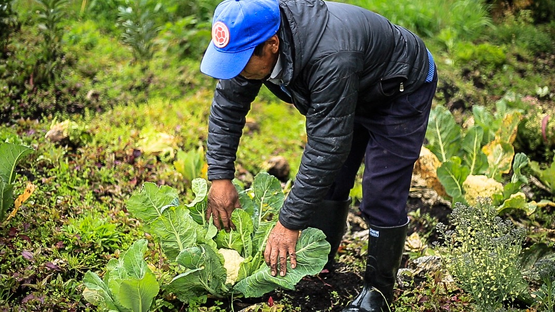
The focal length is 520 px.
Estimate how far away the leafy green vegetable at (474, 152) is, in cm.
418.4
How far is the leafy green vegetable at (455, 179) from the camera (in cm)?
389.6
